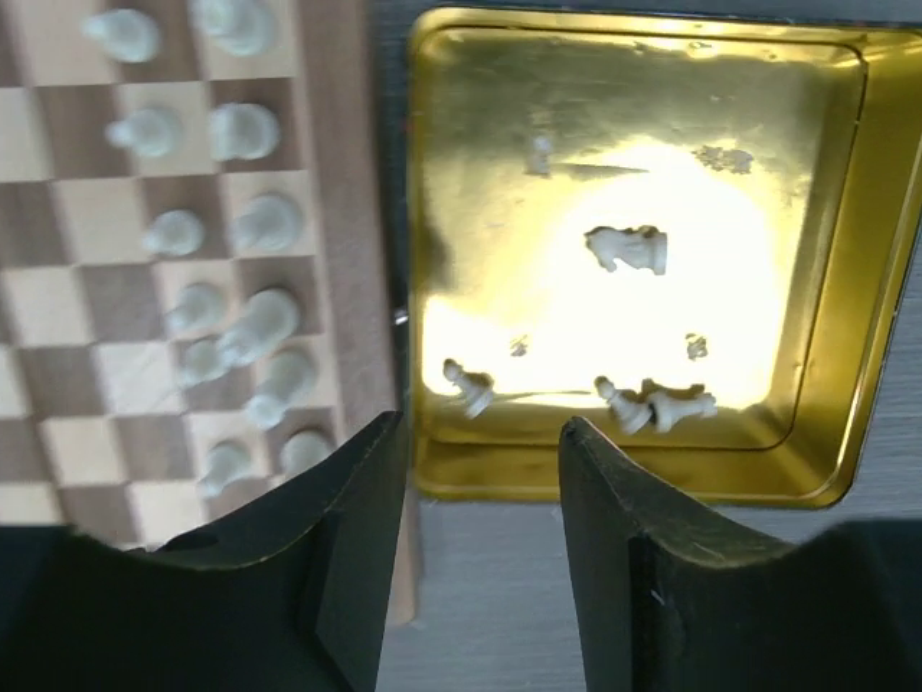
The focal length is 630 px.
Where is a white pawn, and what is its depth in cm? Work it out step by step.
Position in the image: (631, 411)
Opposite edges: (599, 395), (645, 425)
Size in pixels = √((645 - 599)² + (425 - 395)²) = 55 px
Actual size ≈ 2.3 cm
Distance = focal length × actual size / size in pixels = 630 × 2.3 / 55 = 26.3 cm
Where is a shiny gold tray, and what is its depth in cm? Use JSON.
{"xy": [742, 136], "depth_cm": 24.0}
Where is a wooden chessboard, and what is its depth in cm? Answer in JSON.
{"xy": [51, 431], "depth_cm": 25.0}
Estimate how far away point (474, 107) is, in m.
0.235
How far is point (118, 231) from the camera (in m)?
0.225
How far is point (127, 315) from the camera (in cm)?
23.5
